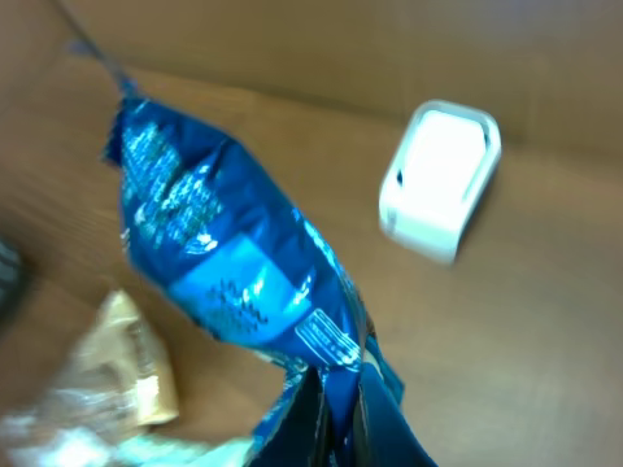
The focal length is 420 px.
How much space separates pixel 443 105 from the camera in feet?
1.57

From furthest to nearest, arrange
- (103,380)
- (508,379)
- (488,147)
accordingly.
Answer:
(103,380), (488,147), (508,379)

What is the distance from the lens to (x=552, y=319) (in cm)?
37.2

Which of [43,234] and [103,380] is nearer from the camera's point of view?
[103,380]

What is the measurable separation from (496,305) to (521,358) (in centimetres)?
5.3

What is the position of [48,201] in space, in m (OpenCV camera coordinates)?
(-0.387, -0.047, 0.648)

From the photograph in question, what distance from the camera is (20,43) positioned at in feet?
2.68

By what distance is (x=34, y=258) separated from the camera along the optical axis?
0.59m

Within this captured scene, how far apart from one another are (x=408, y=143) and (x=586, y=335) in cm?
24.3

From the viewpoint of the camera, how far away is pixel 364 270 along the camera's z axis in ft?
1.48

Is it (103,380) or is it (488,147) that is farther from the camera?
(103,380)

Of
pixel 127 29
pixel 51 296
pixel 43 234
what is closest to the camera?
pixel 51 296

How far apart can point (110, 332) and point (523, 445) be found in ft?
1.30

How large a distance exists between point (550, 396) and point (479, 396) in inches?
2.30

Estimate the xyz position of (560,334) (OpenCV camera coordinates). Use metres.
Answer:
(0.225, 0.091, 0.364)

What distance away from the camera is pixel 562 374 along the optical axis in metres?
0.35

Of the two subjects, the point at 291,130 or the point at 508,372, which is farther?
the point at 291,130

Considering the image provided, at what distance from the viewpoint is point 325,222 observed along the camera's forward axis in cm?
49.5

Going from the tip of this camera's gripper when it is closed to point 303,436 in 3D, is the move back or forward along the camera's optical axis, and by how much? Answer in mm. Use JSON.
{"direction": "back", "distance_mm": 31}

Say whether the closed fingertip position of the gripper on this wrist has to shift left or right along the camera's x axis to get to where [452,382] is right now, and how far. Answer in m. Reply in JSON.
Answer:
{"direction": "right", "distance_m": 0.121}

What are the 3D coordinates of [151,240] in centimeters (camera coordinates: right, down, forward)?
(-3.3, 0.1, 9.1)

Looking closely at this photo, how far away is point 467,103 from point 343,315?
17.13 inches

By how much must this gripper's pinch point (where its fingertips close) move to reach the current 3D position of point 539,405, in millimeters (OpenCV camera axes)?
(186, 111, 247)

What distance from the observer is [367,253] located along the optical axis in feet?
1.51

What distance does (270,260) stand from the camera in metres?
0.09

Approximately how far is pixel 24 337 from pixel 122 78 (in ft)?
1.47

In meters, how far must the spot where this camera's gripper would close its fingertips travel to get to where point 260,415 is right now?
0.34
